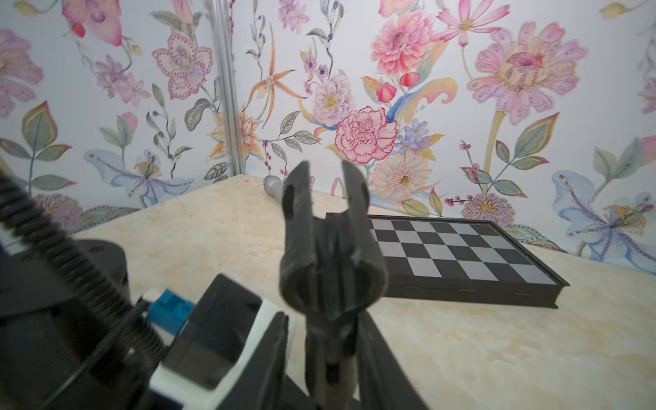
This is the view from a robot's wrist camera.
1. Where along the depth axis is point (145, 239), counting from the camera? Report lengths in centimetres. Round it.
About 43 centimetres.
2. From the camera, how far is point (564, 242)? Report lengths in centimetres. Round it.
About 45 centimetres.
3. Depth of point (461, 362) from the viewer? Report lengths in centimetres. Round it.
About 25 centimetres.
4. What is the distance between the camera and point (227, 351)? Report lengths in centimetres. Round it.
About 9 centimetres.
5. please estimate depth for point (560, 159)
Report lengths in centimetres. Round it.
About 41 centimetres.
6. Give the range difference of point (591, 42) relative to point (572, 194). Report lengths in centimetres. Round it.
About -7 centimetres.
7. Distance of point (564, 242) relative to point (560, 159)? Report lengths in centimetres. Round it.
About 16 centimetres.
